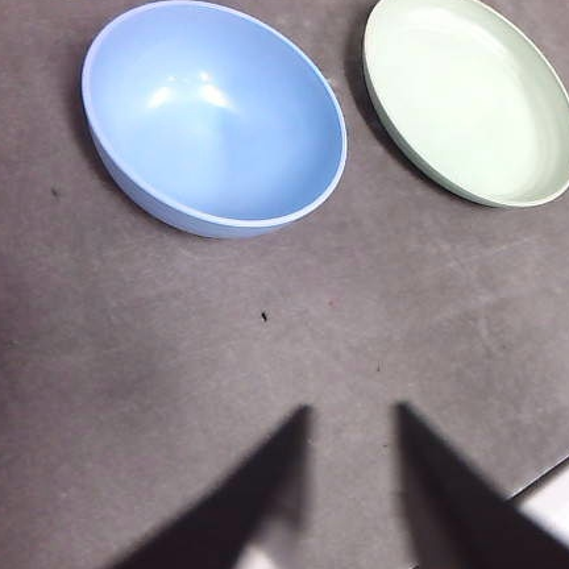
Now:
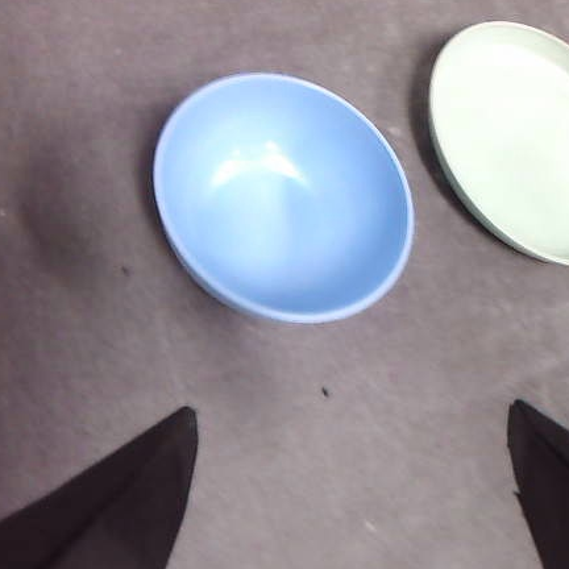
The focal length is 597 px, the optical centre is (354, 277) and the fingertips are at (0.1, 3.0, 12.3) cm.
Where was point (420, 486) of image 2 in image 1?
[361, 406]
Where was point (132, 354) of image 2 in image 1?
[61, 271]
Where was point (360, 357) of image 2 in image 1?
[299, 285]
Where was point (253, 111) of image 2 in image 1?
[185, 38]
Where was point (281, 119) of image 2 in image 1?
[214, 48]
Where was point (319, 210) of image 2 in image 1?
[255, 138]
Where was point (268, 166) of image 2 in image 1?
[203, 96]
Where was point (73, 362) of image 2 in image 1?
out of view
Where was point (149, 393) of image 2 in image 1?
[78, 308]
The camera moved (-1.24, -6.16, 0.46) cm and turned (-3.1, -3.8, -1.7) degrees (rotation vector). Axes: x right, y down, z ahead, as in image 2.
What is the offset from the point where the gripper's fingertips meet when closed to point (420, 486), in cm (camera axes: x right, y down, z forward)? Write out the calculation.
Same point in image 1: (361, 406)
Lens distortion: small
Corrected for the turn = (361, 406) rotated by (3.1, 3.8, 1.7) degrees = (397, 374)
Shift in y = 374 − 486 = -112 px
Pixels from centre = 374 − 277 = 97 px
Depth = (focal length × move down − pixels from centre × move ahead) / shift = (597 × (-6.16) − 97 × 0.46) / (-112) = (-3677.52 − 44.62) / (-112) = -3722.14 / (-112) = 33.2 cm
Right of the camera = (x − centre x) × depth / focal length = (420 − 354) × 33.2 / 597 = 3.7 cm
Down from the camera = (y − centre y) × depth / focal length = (486 − 277) × 33.2 / 597 = 11.6 cm
From the fingertips = (right, down, depth) − fingertips = (3.7, 11.6, 33.2) − (0.1, 3.0, 12.3) = (3.6, 8.6, 20.9) cm
Would the fingertips close on that exact spot? no
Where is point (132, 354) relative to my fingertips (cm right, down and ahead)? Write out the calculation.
Same point in image 1: (61, 271)
Lens distortion: small
Corrected for the turn = (61, 271) rotated by (3.1, 3.8, 1.7) degrees = (109, 231)
Shift in y = 231 − 354 = -123 px
Pixels from centre = 231 − 277 = -46 px
Depth = (focal length × move down − pixels from centre × move ahead) / shift = (597 × (-6.16) − (-46) × 0.46) / (-123) = (-3677.52 − (-21.16)) / (-123) = -3656.36 / (-123) = 29.7 cm
Right of the camera = (x − centre x) × depth / focal length = (132 − 354) × 29.7 / 597 = -11.0 cm
Down from the camera = (y − centre y) × depth / focal length = (354 − 277) × 29.7 / 597 = 3.8 cm
From the fingertips = (right, down, depth) − fingertips = (-11.0, 3.8, 29.7) − (0.1, 3.0, 12.3) = (-11.1, 0.8, 17.4) cm
Would the fingertips close on that exact spot? no
